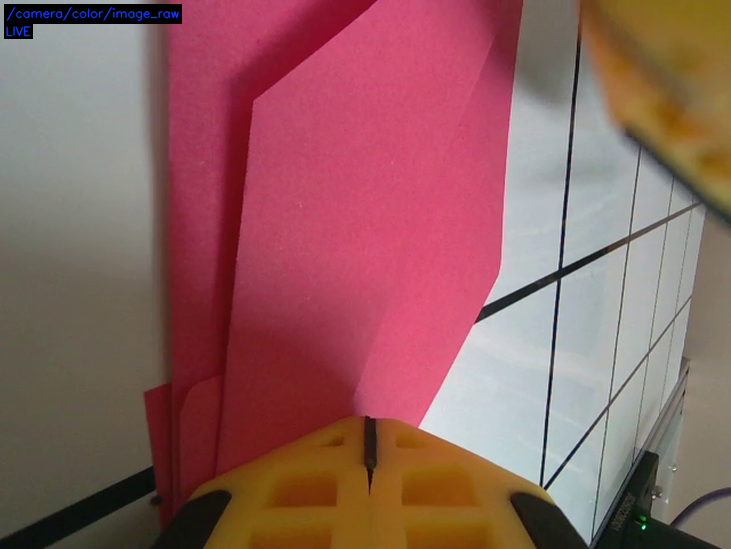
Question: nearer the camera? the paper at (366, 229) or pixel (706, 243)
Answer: The closer one is the paper at (366, 229).

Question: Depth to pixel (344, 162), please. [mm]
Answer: I'd estimate 81 mm.

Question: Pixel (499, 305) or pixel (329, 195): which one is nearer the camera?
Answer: Pixel (329, 195) is closer.

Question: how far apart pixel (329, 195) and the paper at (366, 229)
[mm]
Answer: Roughly 12 mm.

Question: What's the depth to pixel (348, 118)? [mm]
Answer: Its depth is about 80 mm.

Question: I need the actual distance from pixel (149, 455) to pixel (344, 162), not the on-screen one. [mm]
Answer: Around 56 mm, point to point.

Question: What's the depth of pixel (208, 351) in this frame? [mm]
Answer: Looks like 68 mm.

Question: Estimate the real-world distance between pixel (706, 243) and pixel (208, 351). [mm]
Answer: ~587 mm

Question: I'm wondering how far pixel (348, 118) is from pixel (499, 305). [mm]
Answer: Roughly 83 mm.

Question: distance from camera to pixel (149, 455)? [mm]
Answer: Approximately 64 mm.

